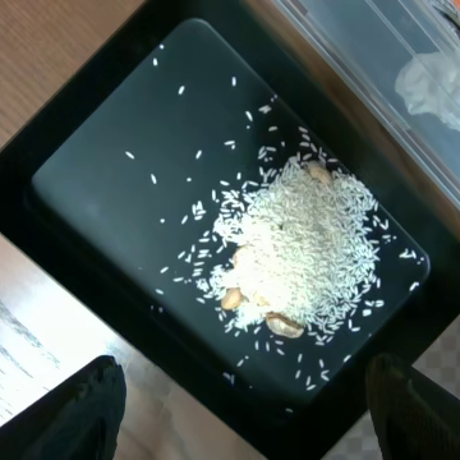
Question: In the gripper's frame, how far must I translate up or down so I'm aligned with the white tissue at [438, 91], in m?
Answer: The gripper should go 0.040 m up.

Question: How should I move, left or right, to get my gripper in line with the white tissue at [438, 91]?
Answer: I'm going with right.

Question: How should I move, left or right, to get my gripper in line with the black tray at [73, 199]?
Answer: I'm going with left.

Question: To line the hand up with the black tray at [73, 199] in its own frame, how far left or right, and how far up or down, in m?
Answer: It's 0.110 m left and 0.029 m down.

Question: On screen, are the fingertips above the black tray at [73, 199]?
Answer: No.

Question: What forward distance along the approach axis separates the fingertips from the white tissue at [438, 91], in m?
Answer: Still 0.176 m.

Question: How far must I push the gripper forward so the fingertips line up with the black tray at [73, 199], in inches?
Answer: Approx. 7.1 in.

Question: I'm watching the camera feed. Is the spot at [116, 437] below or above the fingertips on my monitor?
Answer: The spot at [116, 437] appears below the fingertips in the photo.

